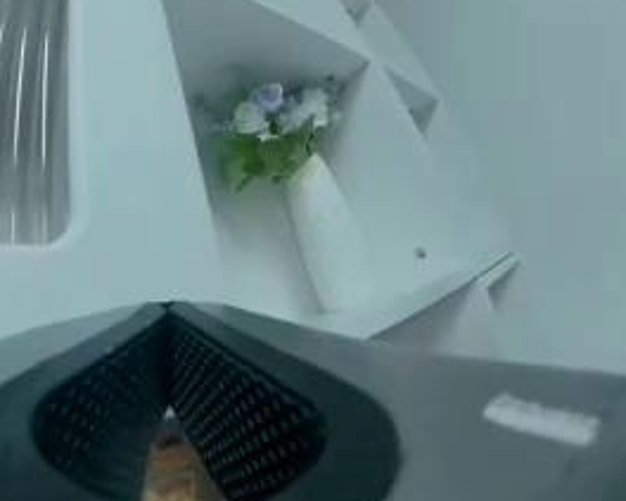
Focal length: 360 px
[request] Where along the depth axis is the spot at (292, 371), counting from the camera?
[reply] approximately 8.3 cm
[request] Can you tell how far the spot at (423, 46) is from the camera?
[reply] approximately 105.4 cm
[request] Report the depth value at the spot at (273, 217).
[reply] approximately 55.8 cm
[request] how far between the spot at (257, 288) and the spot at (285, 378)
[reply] approximately 43.1 cm
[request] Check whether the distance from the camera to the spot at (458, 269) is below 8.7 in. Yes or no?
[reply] no
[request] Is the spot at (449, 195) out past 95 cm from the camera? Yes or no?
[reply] no
